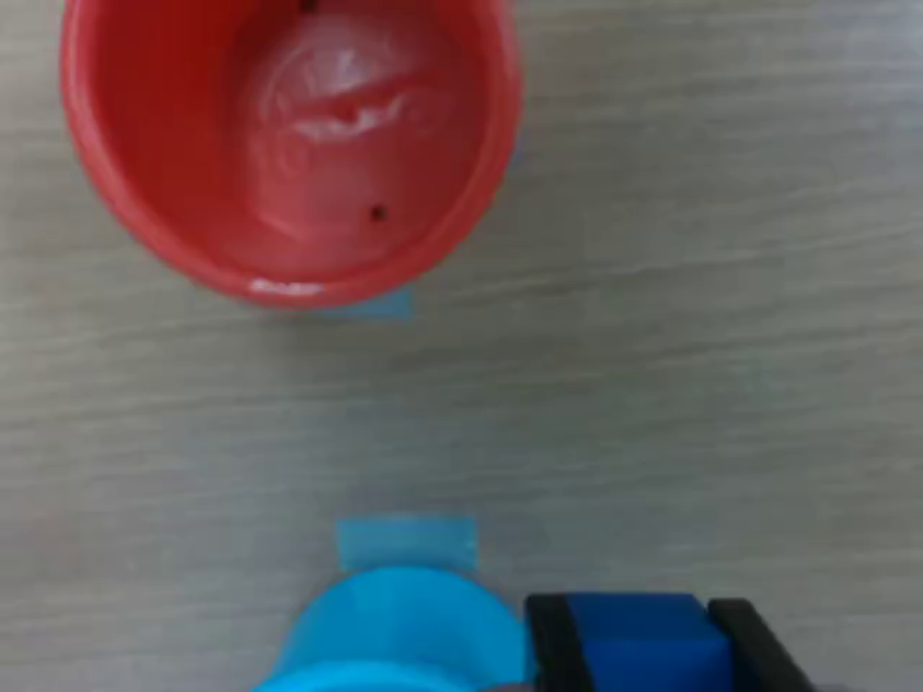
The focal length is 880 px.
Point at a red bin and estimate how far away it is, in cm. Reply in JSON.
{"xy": [303, 152], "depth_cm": 25.2}
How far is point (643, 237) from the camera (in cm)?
25.8
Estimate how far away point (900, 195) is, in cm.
25.3
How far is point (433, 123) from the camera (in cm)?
24.9
